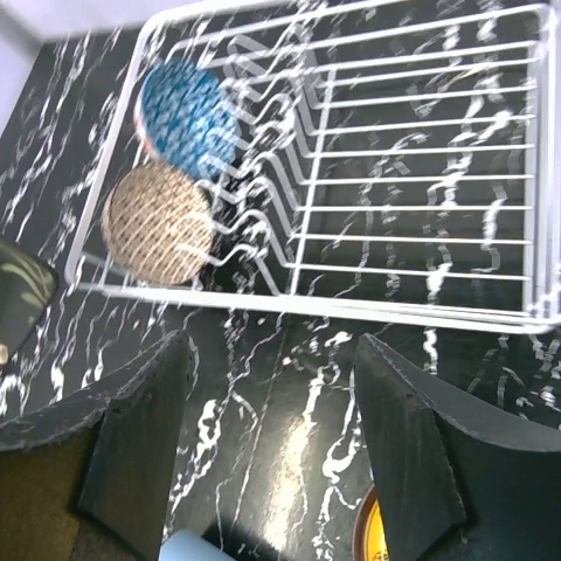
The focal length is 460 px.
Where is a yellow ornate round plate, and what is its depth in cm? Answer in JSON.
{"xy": [367, 542], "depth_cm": 34.7}
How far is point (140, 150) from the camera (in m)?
0.60
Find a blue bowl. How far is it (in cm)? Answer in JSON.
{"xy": [186, 122], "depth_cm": 47.4}
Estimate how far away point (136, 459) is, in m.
0.10
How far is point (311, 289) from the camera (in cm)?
44.3
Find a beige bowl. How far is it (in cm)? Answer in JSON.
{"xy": [154, 207], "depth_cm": 43.1}
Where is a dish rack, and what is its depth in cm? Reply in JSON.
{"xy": [403, 186], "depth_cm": 43.8}
